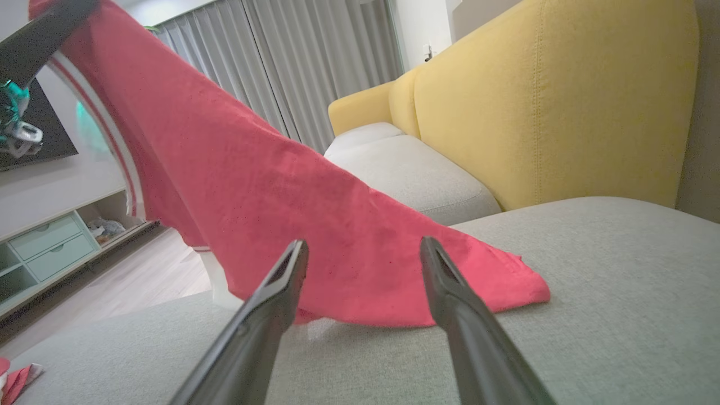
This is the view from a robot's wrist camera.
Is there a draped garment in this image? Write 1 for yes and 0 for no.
1
